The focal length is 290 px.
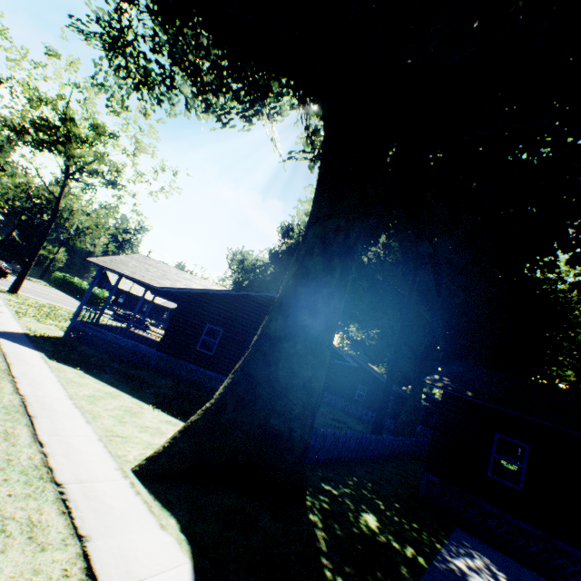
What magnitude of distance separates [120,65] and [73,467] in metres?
26.6

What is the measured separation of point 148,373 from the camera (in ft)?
50.7

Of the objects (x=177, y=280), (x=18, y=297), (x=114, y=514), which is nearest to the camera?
(x=114, y=514)

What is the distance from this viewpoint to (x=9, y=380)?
789 cm

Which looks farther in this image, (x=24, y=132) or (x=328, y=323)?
(x=24, y=132)

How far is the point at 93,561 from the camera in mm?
3676

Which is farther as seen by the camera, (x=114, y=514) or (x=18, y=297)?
(x=18, y=297)

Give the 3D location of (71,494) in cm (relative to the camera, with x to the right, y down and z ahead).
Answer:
(-352, 327, 466)

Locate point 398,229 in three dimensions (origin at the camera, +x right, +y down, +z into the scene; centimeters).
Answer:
(677, -382, 1812)

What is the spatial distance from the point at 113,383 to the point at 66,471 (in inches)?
277

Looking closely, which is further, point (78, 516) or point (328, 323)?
point (328, 323)

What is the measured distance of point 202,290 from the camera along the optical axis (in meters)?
17.2

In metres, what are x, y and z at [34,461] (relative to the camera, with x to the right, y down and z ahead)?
(-4.48, 2.99, 5.08)

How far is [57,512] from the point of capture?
4.20 metres

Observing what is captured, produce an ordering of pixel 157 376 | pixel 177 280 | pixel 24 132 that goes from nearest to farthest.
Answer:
pixel 157 376 < pixel 177 280 < pixel 24 132

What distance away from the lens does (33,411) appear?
22.2ft

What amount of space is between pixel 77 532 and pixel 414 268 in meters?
19.0

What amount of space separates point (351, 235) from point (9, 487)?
930 centimetres

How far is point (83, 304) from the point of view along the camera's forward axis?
16.8 meters

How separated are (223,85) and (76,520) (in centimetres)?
1770

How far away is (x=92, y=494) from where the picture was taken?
4.84m

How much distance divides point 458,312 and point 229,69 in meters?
26.6

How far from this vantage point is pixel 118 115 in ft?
75.2
